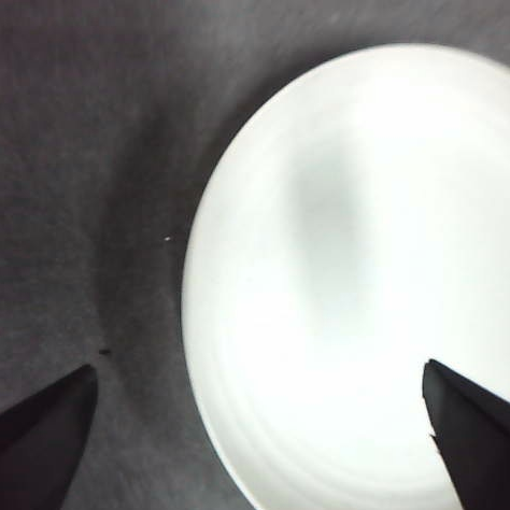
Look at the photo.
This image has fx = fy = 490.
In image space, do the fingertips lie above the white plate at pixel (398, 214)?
No.

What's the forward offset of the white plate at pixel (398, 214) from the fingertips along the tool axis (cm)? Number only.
10.3

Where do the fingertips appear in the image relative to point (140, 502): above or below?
Above.

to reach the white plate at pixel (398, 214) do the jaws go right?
Yes.

